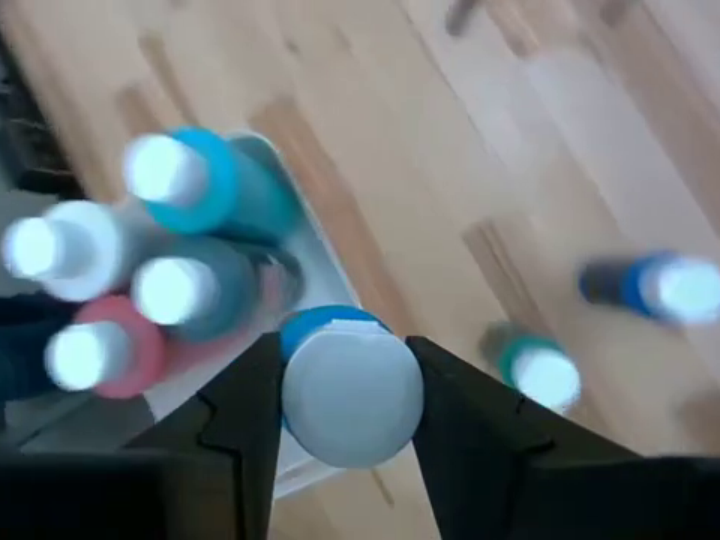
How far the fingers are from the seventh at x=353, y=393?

It measures 2.1 centimeters.

